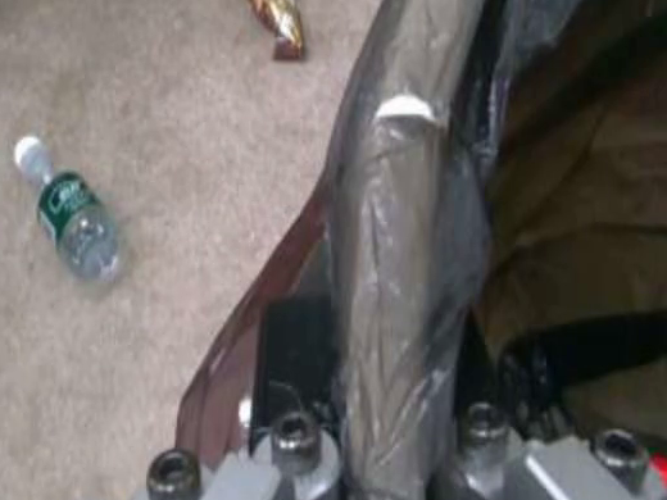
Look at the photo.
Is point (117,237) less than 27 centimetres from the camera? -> No
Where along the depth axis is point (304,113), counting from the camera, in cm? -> 72.7 centimetres
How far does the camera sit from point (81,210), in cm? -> 57.9 centimetres
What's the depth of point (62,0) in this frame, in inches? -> 32.5 inches
